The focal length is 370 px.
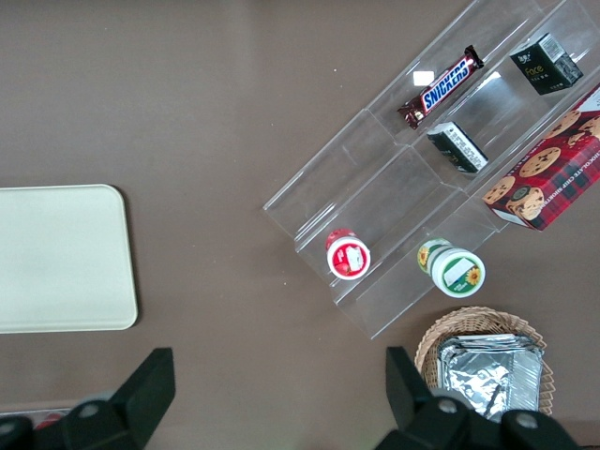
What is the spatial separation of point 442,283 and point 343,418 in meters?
0.419

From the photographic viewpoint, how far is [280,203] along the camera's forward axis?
2.010 feet

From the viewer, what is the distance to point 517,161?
0.516 metres

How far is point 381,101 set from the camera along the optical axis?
1.894 ft

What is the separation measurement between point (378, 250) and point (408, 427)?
531 mm

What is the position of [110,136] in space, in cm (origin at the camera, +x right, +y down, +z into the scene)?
(-31.6, -13.9, 60.4)

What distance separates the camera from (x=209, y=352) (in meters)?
0.666

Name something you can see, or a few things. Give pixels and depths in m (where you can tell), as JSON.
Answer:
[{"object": "small black box", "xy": [547, 62]}, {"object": "clear acrylic step shelf", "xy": [393, 187]}, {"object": "chocolate bar", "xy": [440, 86], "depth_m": 0.487}]

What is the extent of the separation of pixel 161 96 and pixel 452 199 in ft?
1.591

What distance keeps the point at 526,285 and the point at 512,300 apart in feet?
0.111

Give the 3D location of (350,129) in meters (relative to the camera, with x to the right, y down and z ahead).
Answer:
(0.070, -0.146, 0.588)

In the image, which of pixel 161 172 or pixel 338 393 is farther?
pixel 338 393

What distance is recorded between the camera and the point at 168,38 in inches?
22.60

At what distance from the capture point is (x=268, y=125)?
1.944ft

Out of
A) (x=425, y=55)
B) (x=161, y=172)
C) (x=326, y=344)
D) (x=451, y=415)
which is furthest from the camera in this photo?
(x=326, y=344)

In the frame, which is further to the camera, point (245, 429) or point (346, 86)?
point (245, 429)

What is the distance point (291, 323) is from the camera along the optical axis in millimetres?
652

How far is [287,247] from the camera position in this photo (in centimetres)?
62.8
